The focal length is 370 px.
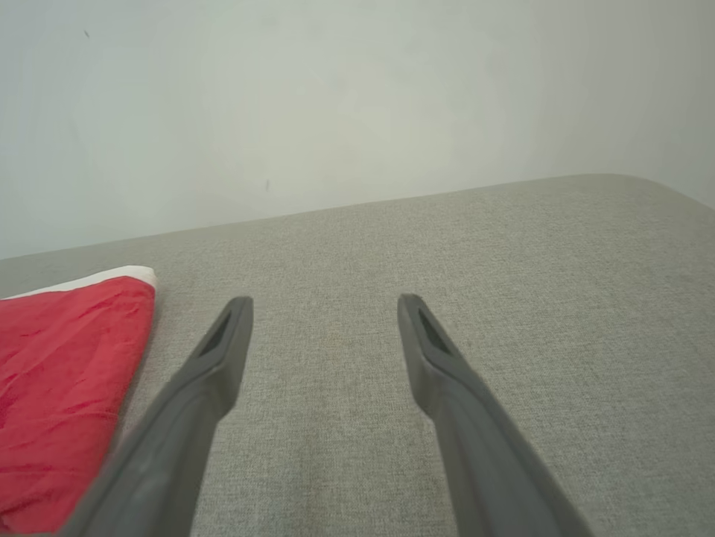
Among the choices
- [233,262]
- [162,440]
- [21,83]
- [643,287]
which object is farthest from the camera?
[21,83]

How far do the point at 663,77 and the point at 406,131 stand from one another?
1.233 feet

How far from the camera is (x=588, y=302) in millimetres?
239

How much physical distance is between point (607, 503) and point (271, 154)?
1.868 ft

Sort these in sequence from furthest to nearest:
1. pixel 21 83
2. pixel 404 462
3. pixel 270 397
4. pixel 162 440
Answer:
pixel 21 83, pixel 270 397, pixel 404 462, pixel 162 440

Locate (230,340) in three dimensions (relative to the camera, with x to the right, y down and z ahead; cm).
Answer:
(-3.2, 1.8, 8.9)

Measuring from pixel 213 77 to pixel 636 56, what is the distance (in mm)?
600

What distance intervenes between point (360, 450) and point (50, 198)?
71.0cm

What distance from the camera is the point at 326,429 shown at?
18.4cm

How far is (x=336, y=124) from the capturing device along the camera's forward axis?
0.563m

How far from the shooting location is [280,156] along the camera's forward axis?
0.581m

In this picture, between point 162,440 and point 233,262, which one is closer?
point 162,440

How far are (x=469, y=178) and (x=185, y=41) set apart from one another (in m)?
0.463

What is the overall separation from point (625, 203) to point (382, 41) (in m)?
0.369

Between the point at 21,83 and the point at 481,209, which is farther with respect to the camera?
the point at 21,83

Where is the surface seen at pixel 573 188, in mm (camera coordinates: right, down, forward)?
(238, -88, 414)

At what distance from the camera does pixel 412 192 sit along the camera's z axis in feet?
2.006

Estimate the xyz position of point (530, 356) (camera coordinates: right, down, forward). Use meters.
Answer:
(0.099, 0.050, 0.207)

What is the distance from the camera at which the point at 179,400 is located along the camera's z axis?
7.0cm

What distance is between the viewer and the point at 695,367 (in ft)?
0.624

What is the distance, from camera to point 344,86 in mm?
541

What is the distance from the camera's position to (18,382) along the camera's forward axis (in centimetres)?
19.5

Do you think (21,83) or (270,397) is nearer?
(270,397)
